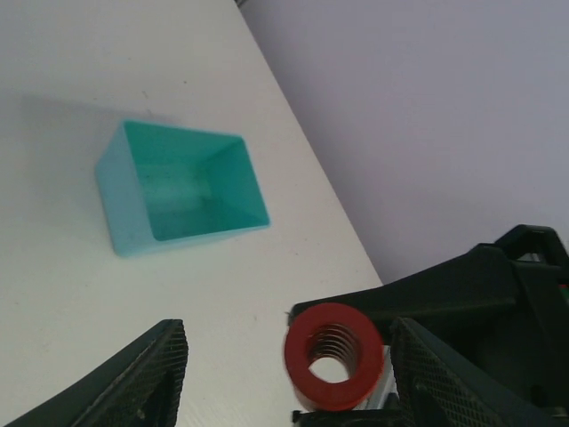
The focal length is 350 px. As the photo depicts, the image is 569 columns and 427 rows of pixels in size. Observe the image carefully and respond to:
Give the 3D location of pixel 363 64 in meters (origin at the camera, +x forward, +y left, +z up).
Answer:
(0.598, -0.138, 0.263)

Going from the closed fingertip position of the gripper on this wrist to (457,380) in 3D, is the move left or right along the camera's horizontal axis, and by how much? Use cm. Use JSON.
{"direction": "right", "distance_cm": 3.0}

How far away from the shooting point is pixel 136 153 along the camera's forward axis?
33.5 cm

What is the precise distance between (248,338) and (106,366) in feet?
1.126

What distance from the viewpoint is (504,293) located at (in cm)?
11.2

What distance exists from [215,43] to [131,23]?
0.490 ft

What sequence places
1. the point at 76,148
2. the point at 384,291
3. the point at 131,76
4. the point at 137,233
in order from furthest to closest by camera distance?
the point at 131,76
the point at 76,148
the point at 137,233
the point at 384,291

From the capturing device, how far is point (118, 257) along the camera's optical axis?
1.016 feet

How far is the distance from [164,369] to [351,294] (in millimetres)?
64

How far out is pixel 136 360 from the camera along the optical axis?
6.9 centimetres

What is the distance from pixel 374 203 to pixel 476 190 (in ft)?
0.582

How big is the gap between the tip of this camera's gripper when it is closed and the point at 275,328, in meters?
0.349

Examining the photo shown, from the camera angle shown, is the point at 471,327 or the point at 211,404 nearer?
the point at 471,327

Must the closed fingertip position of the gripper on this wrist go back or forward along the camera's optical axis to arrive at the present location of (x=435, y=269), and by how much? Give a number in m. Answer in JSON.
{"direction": "forward", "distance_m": 0.024}

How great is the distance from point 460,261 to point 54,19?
0.418 metres

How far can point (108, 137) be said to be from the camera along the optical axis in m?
0.341

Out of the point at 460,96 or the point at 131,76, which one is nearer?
the point at 131,76

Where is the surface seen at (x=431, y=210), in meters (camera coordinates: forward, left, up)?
(0.631, -0.270, 0.013)

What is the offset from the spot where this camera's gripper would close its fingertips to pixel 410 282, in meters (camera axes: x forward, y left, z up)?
(0.024, -0.043, 0.012)

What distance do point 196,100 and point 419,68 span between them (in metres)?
0.360

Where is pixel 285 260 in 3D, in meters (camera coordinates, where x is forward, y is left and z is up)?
(0.490, -0.004, -0.060)

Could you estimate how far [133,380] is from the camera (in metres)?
0.066

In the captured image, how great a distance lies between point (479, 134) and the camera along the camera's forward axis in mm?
552

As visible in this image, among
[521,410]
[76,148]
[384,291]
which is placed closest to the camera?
[521,410]

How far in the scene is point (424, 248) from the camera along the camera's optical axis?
66.0 centimetres

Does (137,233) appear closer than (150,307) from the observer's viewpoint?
Yes

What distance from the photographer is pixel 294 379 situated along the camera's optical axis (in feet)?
0.329
